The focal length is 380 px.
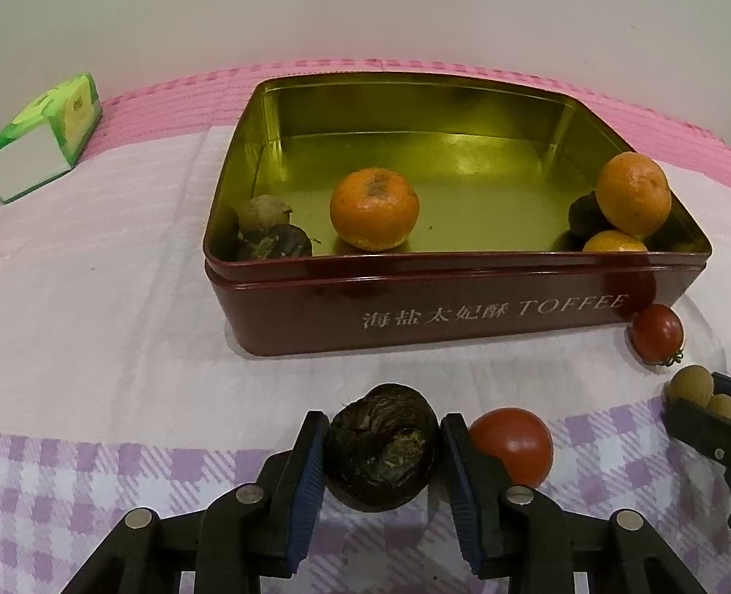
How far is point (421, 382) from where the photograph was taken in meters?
0.14

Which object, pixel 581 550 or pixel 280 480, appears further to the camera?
pixel 280 480

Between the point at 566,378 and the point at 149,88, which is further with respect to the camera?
the point at 149,88

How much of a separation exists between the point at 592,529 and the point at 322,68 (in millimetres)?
421

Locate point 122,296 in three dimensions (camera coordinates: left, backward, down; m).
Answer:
(0.123, -0.163, -0.002)

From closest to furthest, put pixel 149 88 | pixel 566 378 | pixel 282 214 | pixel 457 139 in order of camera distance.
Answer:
pixel 566 378 → pixel 282 214 → pixel 457 139 → pixel 149 88

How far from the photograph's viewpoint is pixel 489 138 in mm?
261

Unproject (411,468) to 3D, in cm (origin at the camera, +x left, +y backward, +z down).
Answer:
(-1.3, -9.8, 4.8)

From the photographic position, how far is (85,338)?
5.82 inches

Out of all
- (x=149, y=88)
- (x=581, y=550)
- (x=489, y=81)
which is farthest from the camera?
(x=149, y=88)

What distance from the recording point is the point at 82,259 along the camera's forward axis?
0.590 feet

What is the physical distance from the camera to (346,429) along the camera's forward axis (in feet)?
0.34

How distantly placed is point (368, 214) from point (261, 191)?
86 millimetres

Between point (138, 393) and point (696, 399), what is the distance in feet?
0.79

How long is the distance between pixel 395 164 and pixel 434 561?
0.709 feet

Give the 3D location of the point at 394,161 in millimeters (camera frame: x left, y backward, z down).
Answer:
(-18, -234, -88)

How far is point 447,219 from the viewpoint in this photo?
201mm

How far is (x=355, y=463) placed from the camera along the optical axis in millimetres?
99

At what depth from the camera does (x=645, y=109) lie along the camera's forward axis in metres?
0.38

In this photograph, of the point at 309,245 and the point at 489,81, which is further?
the point at 489,81

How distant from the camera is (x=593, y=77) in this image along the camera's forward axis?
37.2 cm

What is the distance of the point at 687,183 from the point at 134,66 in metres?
0.63

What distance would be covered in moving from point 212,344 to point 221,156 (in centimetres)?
15.1
